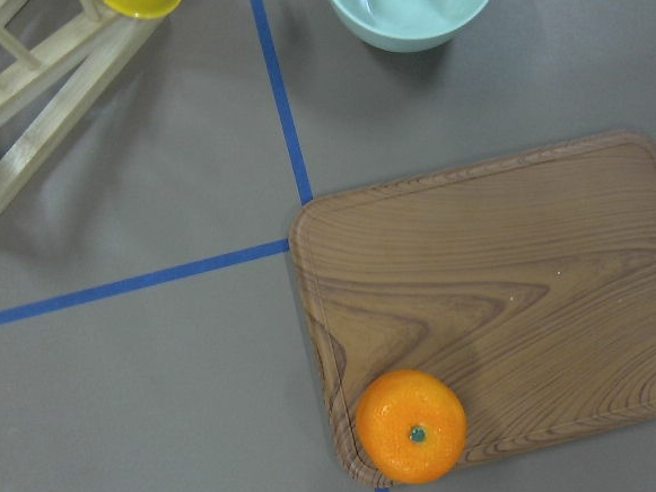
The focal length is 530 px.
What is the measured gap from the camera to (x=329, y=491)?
0.38 m

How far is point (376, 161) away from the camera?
16.56 inches

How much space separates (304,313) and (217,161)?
139mm

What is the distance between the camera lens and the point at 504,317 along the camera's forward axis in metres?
0.39

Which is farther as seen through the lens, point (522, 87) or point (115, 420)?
point (522, 87)

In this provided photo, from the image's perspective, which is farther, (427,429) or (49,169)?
(49,169)

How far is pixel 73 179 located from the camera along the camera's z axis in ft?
1.38

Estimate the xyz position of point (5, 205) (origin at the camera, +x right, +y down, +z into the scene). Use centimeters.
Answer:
(-25.1, -3.1, 41.2)

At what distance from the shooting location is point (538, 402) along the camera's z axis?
0.38m

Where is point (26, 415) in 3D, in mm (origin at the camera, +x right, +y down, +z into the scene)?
(-223, 126, 390)

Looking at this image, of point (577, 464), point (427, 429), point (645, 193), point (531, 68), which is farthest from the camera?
point (531, 68)

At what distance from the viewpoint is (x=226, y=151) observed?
42.3 cm

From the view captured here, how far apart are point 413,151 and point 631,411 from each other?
0.835 feet

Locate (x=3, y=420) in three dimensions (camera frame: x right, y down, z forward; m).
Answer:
(-0.240, 0.129, 0.389)

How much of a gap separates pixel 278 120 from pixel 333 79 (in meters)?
0.06

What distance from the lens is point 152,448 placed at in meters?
0.39

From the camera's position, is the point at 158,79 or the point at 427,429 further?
the point at 158,79

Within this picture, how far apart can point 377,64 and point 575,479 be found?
1.163 feet

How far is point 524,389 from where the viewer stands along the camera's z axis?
1.248 ft

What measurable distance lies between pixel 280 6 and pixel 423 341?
0.30m

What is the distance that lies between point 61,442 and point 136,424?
56mm

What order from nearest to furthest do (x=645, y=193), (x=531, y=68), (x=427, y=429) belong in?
1. (x=427, y=429)
2. (x=645, y=193)
3. (x=531, y=68)

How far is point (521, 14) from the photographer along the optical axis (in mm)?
441
